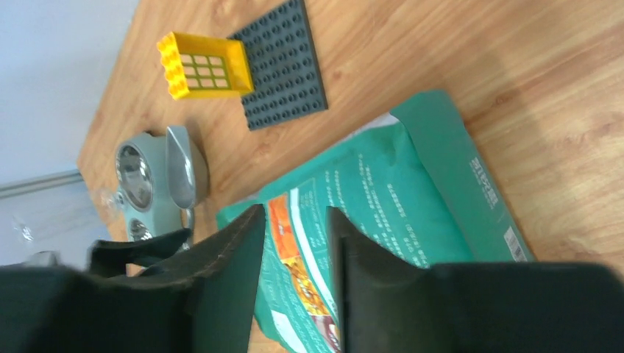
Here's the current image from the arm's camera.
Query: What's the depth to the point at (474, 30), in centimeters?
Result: 26
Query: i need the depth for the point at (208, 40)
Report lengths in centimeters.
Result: 36
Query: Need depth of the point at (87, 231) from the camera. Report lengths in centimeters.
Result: 91
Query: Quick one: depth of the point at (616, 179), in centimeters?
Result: 23
